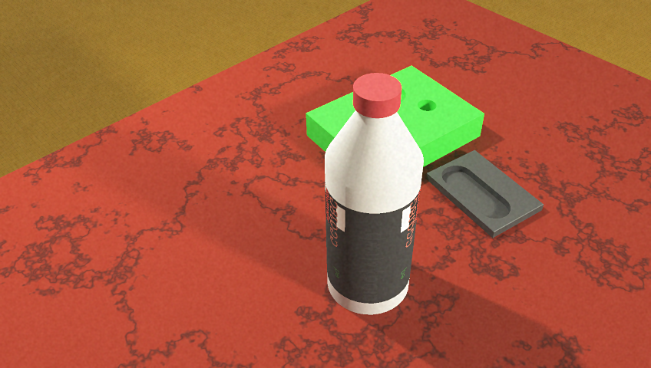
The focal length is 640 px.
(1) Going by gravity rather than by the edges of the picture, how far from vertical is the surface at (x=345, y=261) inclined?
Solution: 0°
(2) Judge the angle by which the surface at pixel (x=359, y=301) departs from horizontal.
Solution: 89°
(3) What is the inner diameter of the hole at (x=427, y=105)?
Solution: 0.019 m
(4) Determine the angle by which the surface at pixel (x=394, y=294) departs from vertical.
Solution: 1°
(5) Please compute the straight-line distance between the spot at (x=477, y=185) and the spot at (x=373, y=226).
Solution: 0.209 m
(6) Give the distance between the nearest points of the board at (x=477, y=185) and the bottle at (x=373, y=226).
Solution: 0.084 m
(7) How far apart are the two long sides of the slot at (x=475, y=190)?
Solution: 0.030 m
